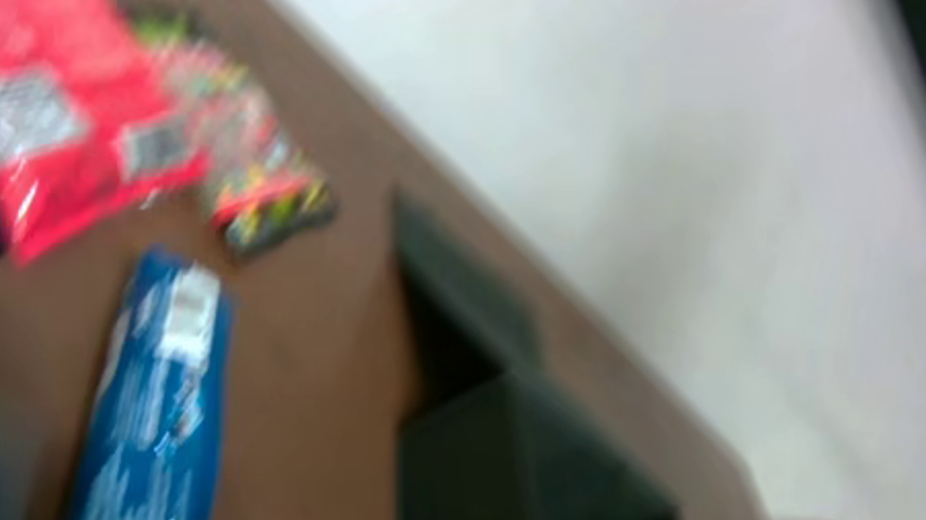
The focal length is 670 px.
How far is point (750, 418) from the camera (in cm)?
101.6
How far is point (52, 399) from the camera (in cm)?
23.7
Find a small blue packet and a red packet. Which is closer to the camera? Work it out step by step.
Small blue packet: pixel (144, 486), depth ≈ 20.6 cm
Red packet: pixel (25, 42), depth ≈ 25.5 cm
Comparison: 20.6 < 25.5
Answer: small blue packet
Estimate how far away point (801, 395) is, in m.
0.986
